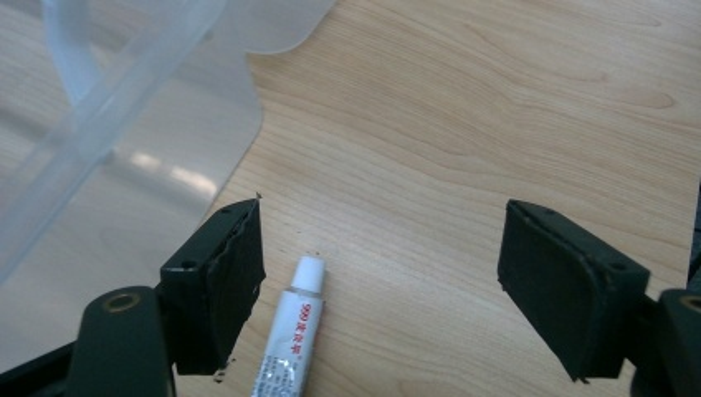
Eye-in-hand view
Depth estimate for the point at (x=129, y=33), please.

The camera is 9.6 inches from the point at (x=129, y=33).

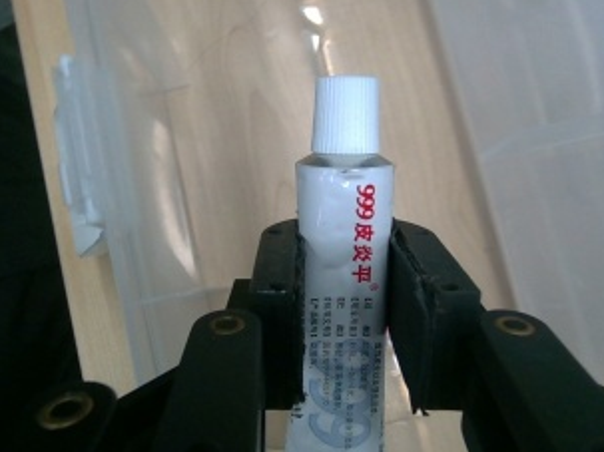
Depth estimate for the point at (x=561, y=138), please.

The camera is 10.0 inches from the point at (x=561, y=138).

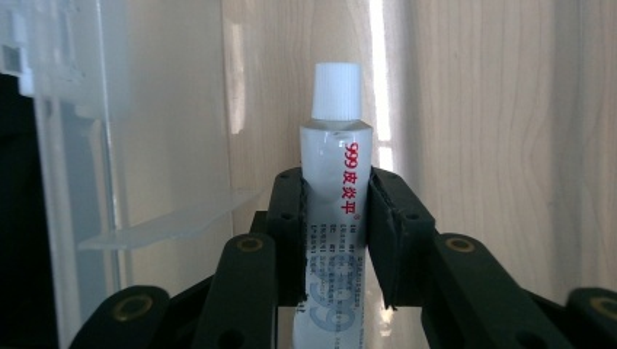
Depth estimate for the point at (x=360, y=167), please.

The camera is 3.6 inches from the point at (x=360, y=167).

